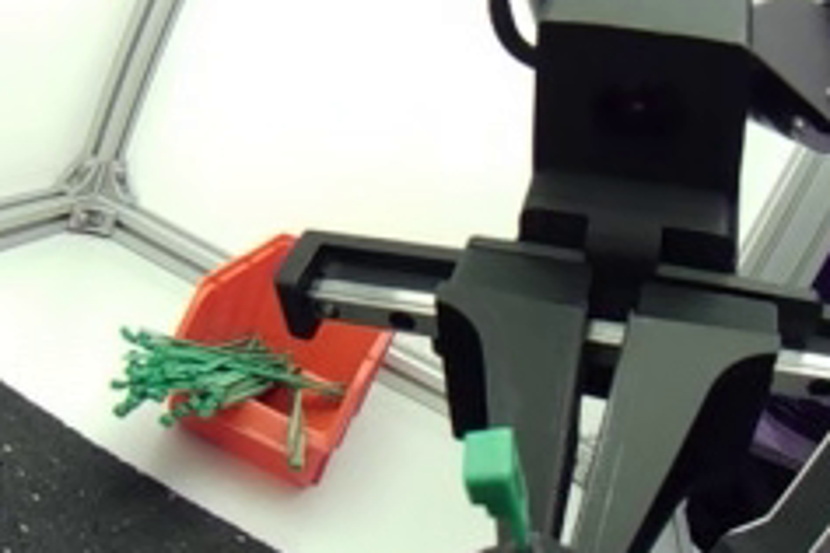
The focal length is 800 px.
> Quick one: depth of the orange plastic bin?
About 64.0 cm from the camera.
